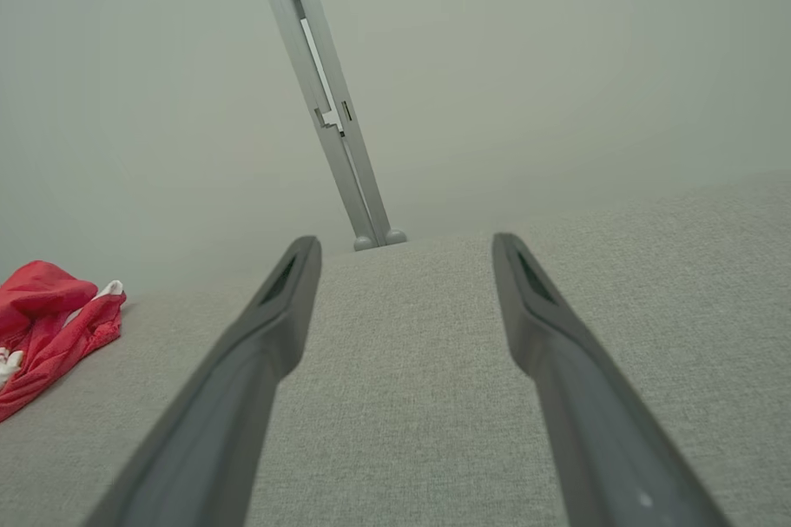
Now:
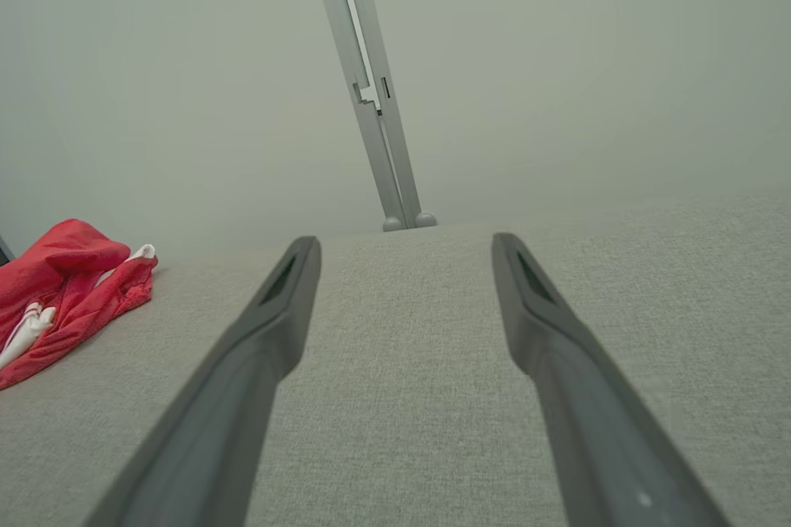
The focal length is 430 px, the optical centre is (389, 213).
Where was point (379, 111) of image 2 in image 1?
[341, 133]
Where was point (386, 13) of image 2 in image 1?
[342, 40]
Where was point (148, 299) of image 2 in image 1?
[117, 336]
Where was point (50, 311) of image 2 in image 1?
[18, 354]
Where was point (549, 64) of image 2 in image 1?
[500, 81]
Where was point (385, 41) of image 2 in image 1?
[343, 66]
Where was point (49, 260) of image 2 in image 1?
[14, 304]
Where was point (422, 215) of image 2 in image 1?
[392, 232]
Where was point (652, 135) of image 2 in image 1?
[602, 142]
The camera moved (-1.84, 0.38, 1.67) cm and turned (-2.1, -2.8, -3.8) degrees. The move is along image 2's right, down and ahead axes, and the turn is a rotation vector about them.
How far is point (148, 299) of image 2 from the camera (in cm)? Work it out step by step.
In image 1: (117, 336)
Lens distortion: small
Corrected for the turn = (117, 336) rotated by (2.1, 2.8, 3.8) degrees = (141, 299)
Shift in x = 141 - 148 = -7 px, too small to triangulate
Depth ~ 46.9 cm
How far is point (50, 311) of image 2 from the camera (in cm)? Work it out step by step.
In image 1: (18, 354)
Lens distortion: too large to triangulate
Depth ~ 41.3 cm
